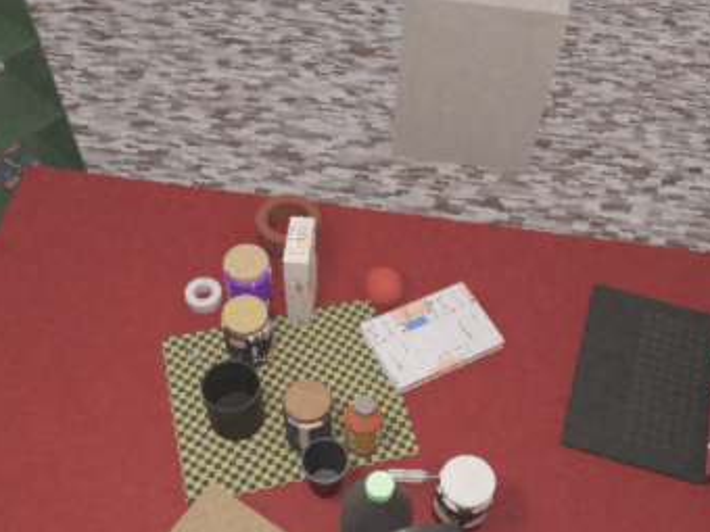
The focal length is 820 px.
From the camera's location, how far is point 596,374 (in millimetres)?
1327

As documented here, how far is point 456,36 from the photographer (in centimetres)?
244.5

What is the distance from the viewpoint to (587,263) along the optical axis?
1.484 metres

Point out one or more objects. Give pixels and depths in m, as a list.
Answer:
- jar (308, 414): 1.154 m
- laptop (696, 380): 1.323 m
- book (431, 336): 1.355 m
- box (299, 272): 1.265 m

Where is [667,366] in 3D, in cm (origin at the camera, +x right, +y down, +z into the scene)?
(51.9, 16.6, 133.9)

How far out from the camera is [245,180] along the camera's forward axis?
277.2cm

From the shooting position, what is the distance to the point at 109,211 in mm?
1533

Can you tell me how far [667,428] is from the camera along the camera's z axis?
1267mm

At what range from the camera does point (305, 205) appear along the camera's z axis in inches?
58.64

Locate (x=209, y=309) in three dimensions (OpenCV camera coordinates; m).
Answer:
(-0.244, 0.075, 1.398)

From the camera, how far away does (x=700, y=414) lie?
128.6cm

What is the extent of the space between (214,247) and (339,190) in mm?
1300
